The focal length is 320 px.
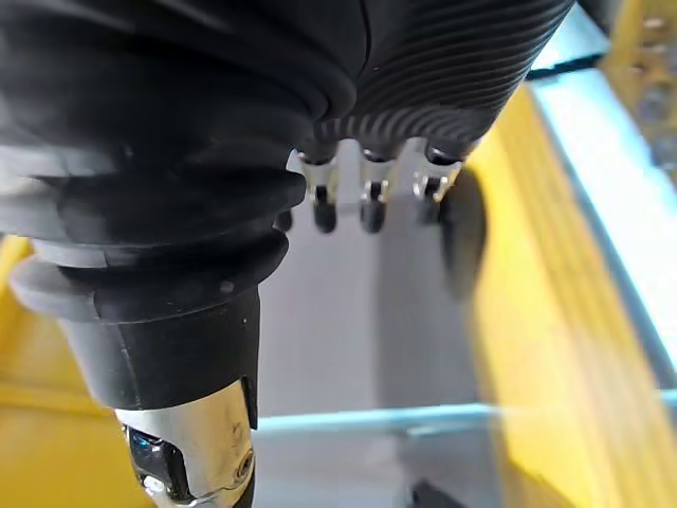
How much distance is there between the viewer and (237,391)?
0.097 m

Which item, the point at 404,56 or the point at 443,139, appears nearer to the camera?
the point at 404,56

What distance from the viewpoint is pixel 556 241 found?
18.4 cm

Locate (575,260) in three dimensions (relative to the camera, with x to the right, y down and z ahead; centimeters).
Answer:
(13.7, -0.3, 17.8)

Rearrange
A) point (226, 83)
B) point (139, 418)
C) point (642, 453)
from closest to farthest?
point (226, 83) < point (139, 418) < point (642, 453)

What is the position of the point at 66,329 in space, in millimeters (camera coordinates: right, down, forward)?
(-64, 15, 77)

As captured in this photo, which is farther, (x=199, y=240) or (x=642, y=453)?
(x=642, y=453)

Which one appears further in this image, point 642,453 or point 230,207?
point 642,453

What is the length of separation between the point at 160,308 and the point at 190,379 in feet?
0.099

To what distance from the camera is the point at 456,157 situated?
0.439 feet

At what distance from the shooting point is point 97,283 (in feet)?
0.209

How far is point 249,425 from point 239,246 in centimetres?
7.0

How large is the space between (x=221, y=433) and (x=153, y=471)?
0.085 ft

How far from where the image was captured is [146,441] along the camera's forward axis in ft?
0.312

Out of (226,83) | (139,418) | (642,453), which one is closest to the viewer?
(226,83)

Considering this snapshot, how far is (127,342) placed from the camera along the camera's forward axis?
2.98 inches

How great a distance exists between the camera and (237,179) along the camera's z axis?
63 mm

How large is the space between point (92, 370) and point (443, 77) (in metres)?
0.114

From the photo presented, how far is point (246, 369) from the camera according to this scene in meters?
0.097

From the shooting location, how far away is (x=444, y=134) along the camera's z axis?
10.1 centimetres

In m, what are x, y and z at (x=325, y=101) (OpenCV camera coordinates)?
(-0.001, -0.034, 0.065)
